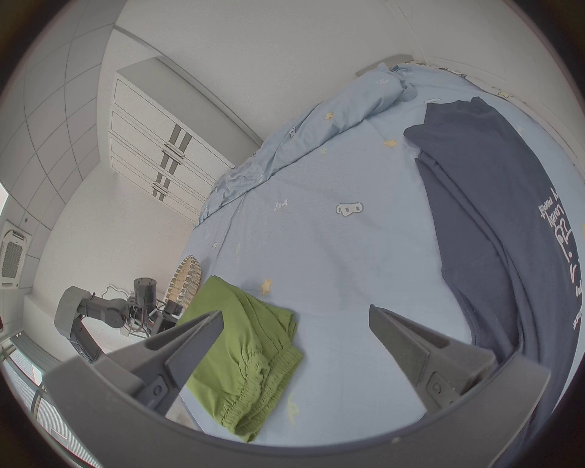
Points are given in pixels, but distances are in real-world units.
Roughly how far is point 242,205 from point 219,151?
0.881m

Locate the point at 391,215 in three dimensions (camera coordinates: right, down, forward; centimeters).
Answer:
(15.7, -3.1, 22.4)

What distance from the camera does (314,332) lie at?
0.211 m

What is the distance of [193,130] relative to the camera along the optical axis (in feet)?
3.356

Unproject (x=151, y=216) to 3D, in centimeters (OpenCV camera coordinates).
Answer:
(-235.8, -31.6, 210.2)

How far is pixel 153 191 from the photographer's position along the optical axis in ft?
5.775

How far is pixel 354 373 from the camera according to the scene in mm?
147

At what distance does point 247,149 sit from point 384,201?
159.3 centimetres

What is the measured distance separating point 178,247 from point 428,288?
11.570 feet

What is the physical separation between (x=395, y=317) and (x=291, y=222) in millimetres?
332

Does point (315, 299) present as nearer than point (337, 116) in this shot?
Yes

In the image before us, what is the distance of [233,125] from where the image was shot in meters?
1.370

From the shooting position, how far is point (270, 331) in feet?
0.727

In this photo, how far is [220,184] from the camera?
3.188ft

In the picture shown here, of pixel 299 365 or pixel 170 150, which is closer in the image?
pixel 299 365

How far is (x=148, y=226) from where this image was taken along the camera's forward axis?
219.8cm

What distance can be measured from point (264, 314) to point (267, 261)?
0.144 metres

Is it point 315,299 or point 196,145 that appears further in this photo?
point 196,145

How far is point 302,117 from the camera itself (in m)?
0.590

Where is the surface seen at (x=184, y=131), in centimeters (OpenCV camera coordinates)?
(-90.1, -86.4, 101.8)

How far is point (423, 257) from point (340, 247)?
0.421 ft

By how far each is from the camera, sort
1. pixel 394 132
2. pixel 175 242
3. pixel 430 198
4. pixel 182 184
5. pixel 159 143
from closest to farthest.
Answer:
1. pixel 430 198
2. pixel 394 132
3. pixel 159 143
4. pixel 182 184
5. pixel 175 242

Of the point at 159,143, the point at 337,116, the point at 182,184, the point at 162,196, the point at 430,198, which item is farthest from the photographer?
the point at 162,196
